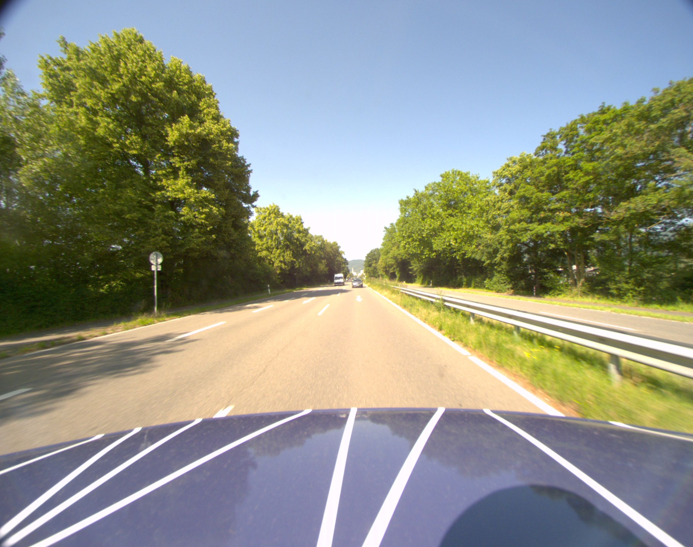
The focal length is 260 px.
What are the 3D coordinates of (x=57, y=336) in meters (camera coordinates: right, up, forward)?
(-10.46, -2.31, 9.70)

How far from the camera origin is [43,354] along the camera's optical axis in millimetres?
7079

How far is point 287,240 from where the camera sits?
43.2 metres

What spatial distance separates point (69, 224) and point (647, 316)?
27218 millimetres

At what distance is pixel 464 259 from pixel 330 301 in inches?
1002

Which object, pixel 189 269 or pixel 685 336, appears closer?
pixel 685 336

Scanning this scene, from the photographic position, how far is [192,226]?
1693 cm

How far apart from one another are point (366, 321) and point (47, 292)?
13.9 meters

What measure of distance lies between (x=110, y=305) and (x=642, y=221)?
2894cm

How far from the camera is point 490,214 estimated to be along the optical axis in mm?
29406

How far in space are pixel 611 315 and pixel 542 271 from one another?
658 inches

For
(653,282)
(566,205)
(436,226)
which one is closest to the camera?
(653,282)

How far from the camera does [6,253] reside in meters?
10.2

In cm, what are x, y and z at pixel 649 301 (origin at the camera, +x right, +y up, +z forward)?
(1744, -162, 1425)

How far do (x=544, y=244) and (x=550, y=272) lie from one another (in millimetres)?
3352

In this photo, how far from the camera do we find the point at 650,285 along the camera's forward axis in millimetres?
14284

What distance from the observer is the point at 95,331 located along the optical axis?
1047 cm

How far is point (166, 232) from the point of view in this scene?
14962 mm

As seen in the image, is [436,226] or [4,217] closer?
[4,217]

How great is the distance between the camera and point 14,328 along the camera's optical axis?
10220mm

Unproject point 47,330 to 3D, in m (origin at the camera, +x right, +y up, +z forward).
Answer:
(-12.31, -2.37, 11.01)

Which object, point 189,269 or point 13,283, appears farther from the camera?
point 189,269

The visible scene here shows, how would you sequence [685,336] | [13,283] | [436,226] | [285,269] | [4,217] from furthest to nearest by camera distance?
[285,269]
[436,226]
[4,217]
[13,283]
[685,336]
